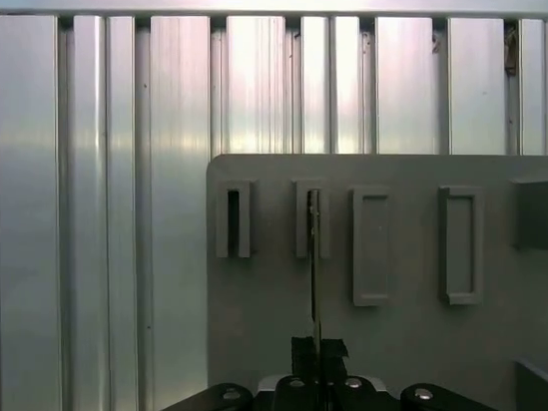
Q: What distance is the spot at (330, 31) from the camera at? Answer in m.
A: I'd say 0.210 metres.
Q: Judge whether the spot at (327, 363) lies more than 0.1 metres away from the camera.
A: yes
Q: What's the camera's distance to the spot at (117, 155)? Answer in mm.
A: Depth: 210 millimetres.
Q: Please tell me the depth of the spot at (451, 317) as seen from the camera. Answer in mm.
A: Roughly 201 millimetres.
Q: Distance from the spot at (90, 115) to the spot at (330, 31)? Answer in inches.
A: That's roughly 5.3 inches.
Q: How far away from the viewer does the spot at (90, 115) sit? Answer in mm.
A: I'd estimate 210 millimetres.
